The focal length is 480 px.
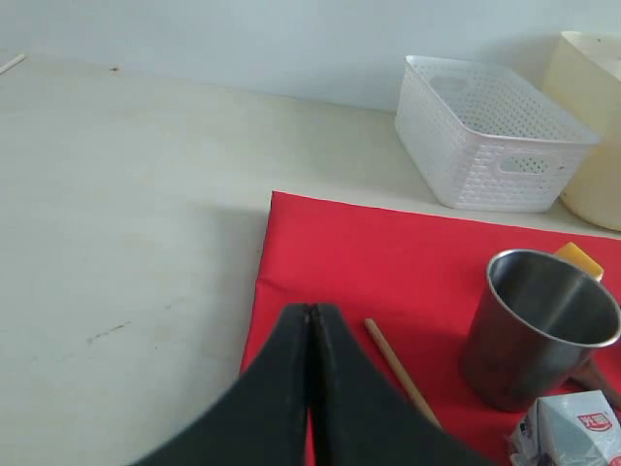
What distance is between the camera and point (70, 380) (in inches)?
11.17

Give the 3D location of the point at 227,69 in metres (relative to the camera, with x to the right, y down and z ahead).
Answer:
(-0.110, -0.192, 0.649)

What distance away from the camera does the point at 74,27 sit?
624 mm

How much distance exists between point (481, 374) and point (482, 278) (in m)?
0.114

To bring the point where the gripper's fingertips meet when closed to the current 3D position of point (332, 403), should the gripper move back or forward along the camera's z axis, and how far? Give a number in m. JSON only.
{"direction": "back", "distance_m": 0.045}

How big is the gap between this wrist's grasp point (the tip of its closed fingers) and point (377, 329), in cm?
22.8

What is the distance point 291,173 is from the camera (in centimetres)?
50.5

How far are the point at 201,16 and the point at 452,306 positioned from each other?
0.470m

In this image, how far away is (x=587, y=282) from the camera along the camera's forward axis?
0.982ft

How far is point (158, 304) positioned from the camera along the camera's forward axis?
0.338m

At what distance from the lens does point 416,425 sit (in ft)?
0.225

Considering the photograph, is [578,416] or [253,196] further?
[253,196]

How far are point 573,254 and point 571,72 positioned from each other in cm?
29.4

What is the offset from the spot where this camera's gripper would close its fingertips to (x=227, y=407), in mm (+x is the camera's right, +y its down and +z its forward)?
(-14, -2, -47)

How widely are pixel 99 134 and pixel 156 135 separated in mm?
58

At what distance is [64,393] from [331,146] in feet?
1.252

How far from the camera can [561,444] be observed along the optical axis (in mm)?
236

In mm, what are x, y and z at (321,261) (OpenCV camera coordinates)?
(10, 40, 376)

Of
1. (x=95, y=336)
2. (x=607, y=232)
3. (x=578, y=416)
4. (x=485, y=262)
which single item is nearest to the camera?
(x=578, y=416)

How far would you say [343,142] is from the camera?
57.8cm

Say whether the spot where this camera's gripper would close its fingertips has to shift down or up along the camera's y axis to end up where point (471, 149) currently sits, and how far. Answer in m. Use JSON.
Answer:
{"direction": "up", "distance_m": 0.090}

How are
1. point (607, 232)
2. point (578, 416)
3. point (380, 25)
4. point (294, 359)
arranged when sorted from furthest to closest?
point (380, 25), point (607, 232), point (578, 416), point (294, 359)

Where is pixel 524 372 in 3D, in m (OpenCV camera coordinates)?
(0.124, 0.093, 0.278)

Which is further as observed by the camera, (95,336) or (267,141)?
(267,141)

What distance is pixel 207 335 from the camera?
32.2 centimetres

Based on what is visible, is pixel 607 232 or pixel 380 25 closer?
pixel 607 232
